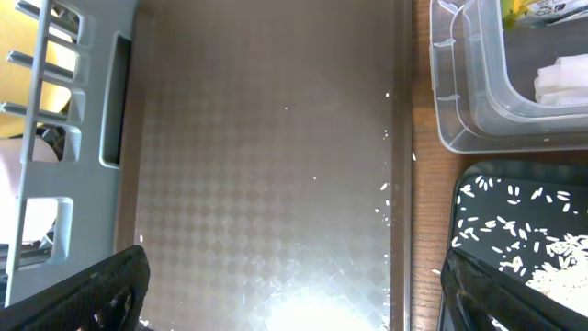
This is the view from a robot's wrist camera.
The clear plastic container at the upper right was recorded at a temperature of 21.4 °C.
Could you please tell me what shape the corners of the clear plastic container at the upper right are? The corners of the clear plastic container are rounded.
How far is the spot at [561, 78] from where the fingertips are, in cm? 21.9 centimetres
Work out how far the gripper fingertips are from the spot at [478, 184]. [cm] 19.1 centimetres
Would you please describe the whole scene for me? A brown surface with a faint grid of dots fills the middle of the view, with small white flecks scattered over it. A grey slotted container holding yellow and white things is on the left, and a clear plastic container with some white contents is at the upper right. Below the clear container is a black area speckled with white, and two dark gripper fingers reach in from the lower corners.
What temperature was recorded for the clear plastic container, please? 21.4 °C
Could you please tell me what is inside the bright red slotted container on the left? The slotted container on the left is grey rather than bright red, and it has yellow and white things in it.
